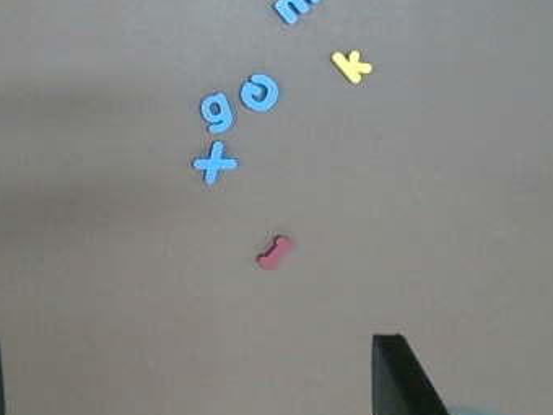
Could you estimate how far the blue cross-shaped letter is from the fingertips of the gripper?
around 39.4cm
